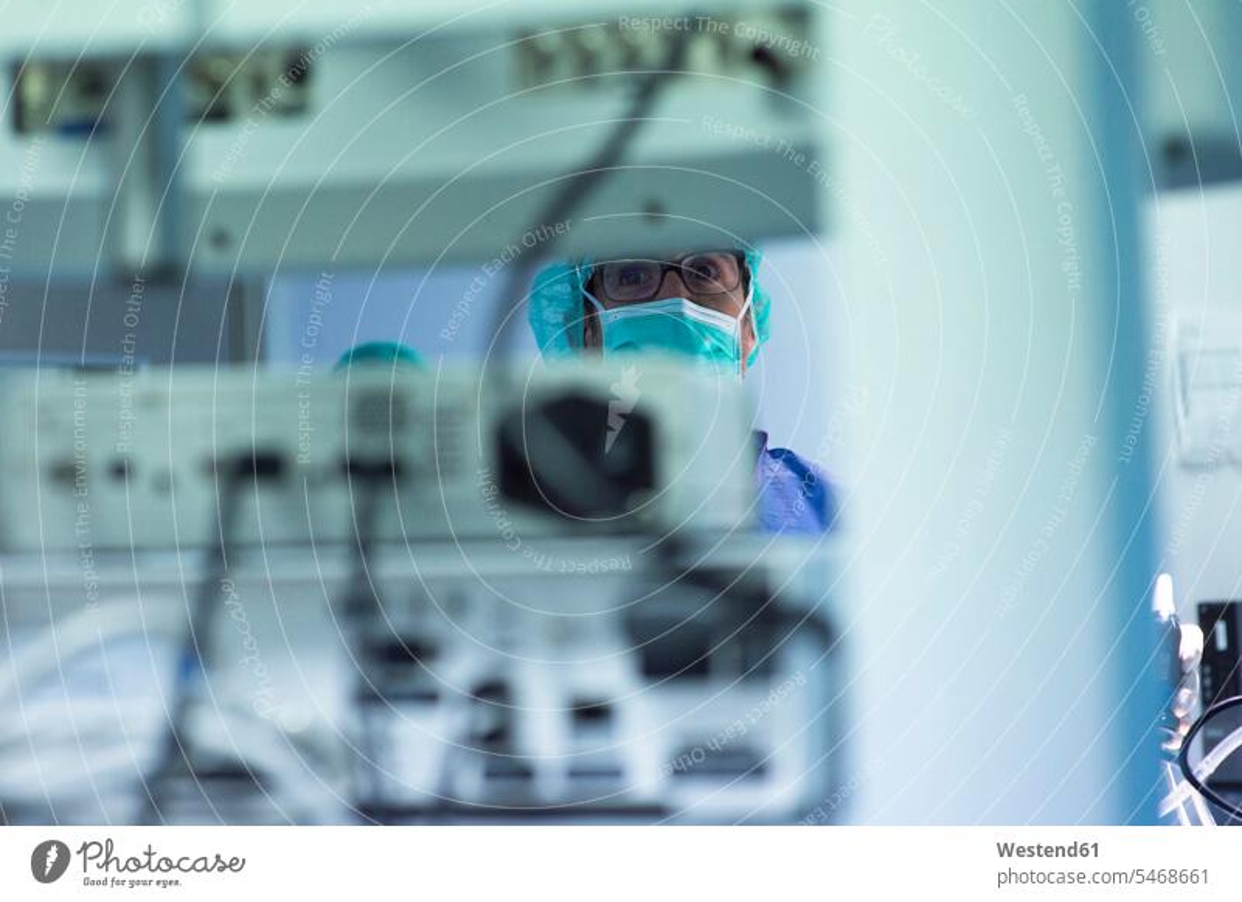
(1) Give the depth of the surgical cap seen at [567, 305] relative to the camera. Answer in cm.
Solution: The surgical cap seen at [567, 305] sits about 215 centimetres away.
